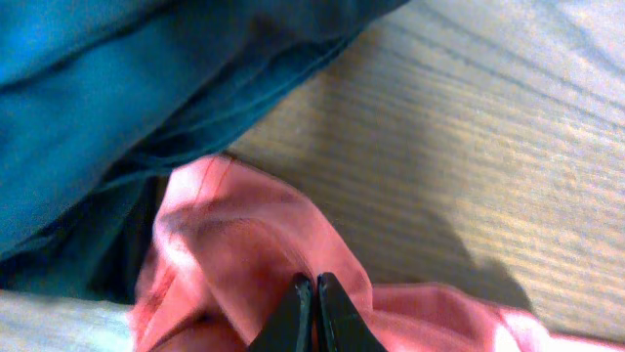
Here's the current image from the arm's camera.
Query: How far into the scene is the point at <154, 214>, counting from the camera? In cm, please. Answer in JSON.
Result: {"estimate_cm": 11.9}
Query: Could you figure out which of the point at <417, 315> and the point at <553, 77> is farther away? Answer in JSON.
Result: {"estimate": "point at <553, 77>"}
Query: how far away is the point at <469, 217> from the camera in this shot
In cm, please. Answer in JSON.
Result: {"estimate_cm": 14.2}
